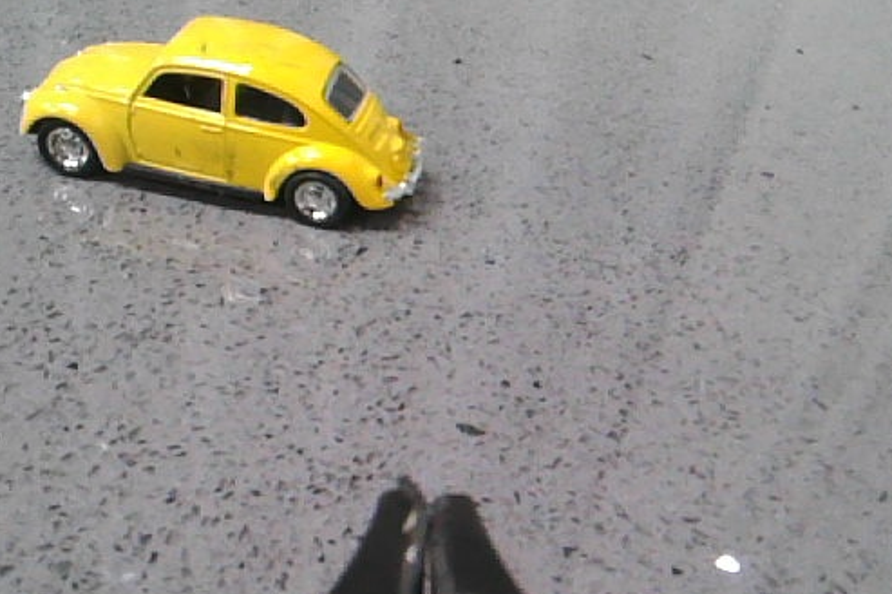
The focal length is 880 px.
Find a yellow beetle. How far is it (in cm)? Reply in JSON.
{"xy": [221, 118], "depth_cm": 23.2}
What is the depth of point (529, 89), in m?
0.344
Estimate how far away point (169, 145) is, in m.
0.238
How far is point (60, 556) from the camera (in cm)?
15.2
